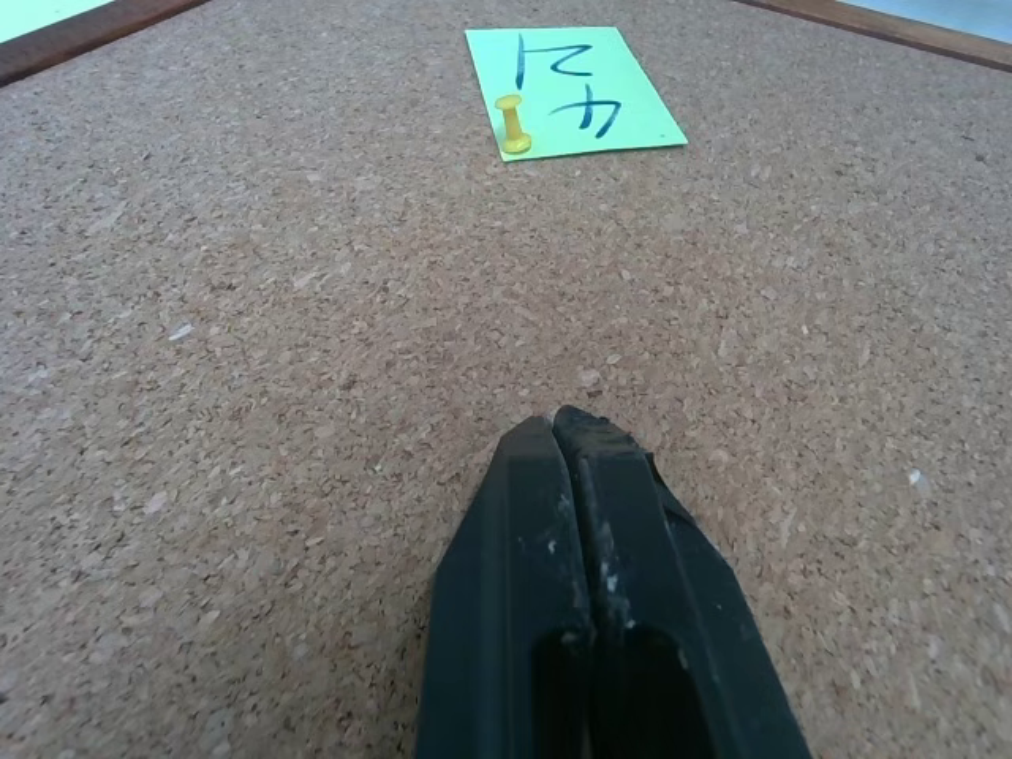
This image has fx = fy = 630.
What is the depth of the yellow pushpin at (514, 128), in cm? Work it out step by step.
Actual span: about 1.4 cm
Edge pixels: (509, 96), (518, 153)
Apparent span = sqrt((518 - 509)^2 + (153 - 96)^2) = 58 px
Depth = focal length * actual span / apparent span = 630 * 1.4 / 58 = 15.2 cm
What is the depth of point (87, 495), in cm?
9.6
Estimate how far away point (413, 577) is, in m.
0.090
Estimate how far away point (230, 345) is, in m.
0.115
